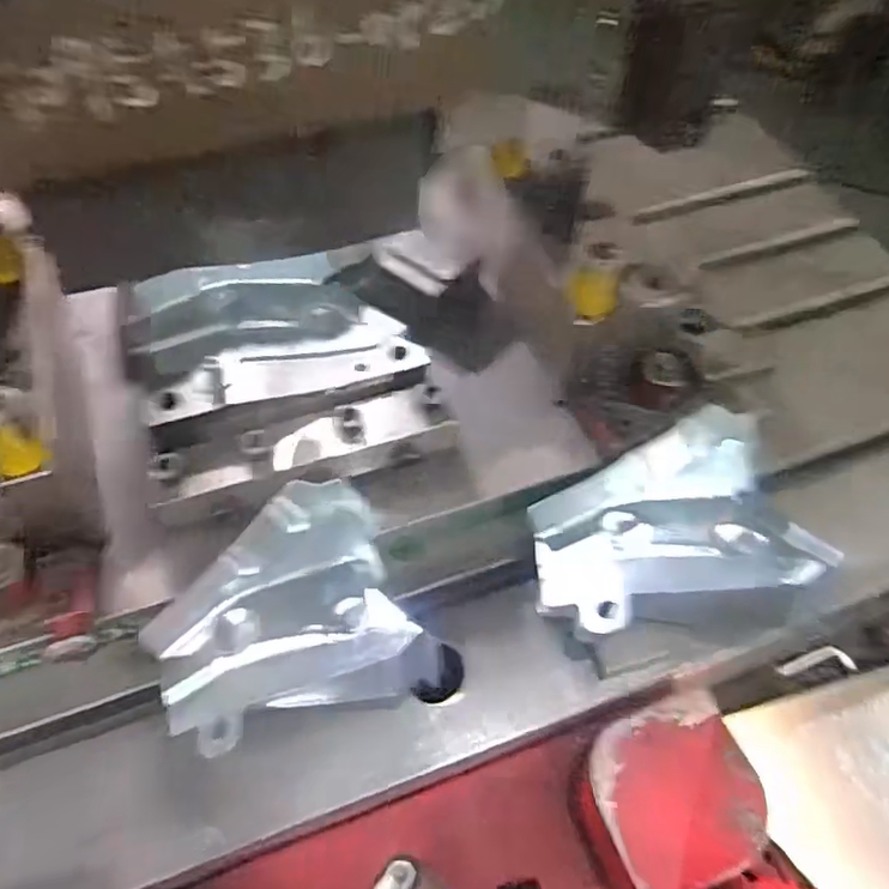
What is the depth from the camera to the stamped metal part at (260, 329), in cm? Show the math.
Edges: (148, 412), (428, 358)
Real span across the line of sight ≈ 26.2 cm
Span in pixels = √((428 − 148)² + (412 − 358)²) = 285 px
Focal length ≈ 740 px
Distance from the camera = focal length × real span / span in pixels = 740 × 26.2 / 285 = 68.0 cm
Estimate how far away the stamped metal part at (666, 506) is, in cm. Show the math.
Edges: (539, 613), (758, 486)
Real span across the line of sight ≈ 21.0 cm
Span in pixels = √((758 − 539)² + (613 − 486)²) = 253 px
Distance from the camera = focal length × real span / span in pixels = 740 × 21.0 / 253 = 61.4 cm
